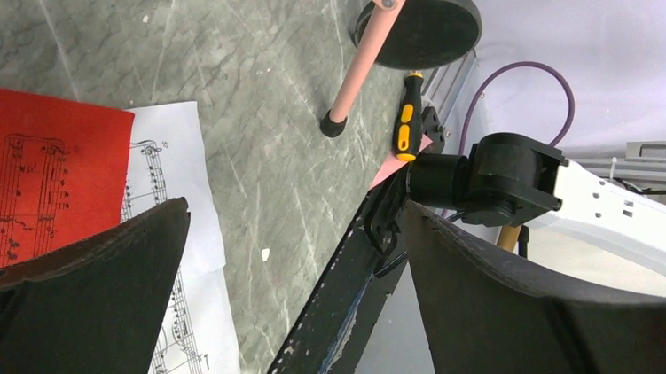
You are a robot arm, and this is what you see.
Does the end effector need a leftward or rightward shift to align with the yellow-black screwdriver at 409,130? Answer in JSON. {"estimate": "right"}
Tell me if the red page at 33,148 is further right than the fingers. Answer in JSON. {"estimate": false}
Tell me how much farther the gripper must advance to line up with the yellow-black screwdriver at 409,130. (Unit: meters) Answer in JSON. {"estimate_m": 0.213}
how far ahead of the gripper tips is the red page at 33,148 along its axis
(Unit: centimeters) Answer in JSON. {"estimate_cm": 3.5}
